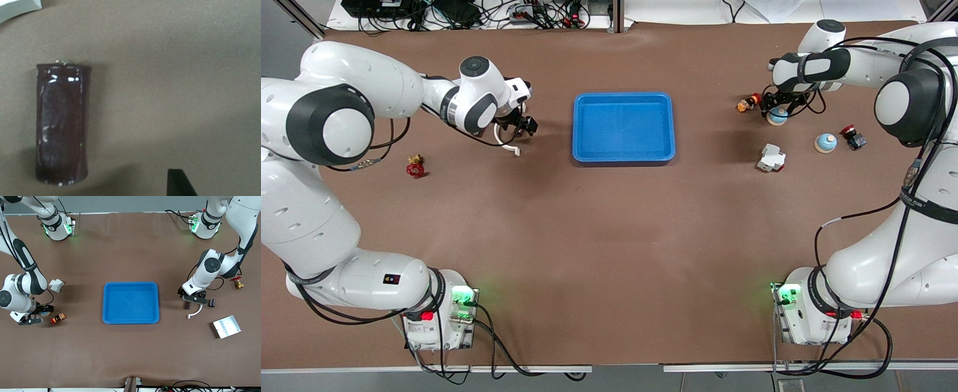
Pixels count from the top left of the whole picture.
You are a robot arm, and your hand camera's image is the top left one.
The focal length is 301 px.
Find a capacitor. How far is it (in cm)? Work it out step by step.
Position in the image: (63, 122)
Opposite edges: (62, 185), (64, 63)
Span in the image = √((64 - 62)² + (185 - 63)²) = 122 px
Actual span ≈ 6.4 cm
Distance from the camera = focal length × actual span / span in the image = 301 × 6.4 / 122 = 15.8 cm
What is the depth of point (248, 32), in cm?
17.5
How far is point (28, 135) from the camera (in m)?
0.180
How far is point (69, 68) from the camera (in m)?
0.156
